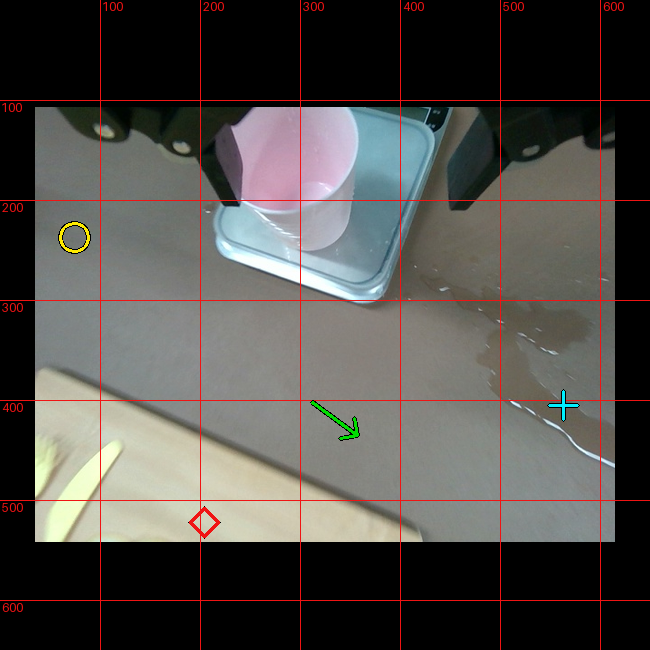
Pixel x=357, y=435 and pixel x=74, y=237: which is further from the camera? pixel x=74, y=237
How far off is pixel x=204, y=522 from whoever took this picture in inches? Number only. 10.0
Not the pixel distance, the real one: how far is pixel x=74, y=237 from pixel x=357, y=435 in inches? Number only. 12.4
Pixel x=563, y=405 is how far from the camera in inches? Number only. 10.0
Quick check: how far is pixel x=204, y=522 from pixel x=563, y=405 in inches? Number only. 10.8
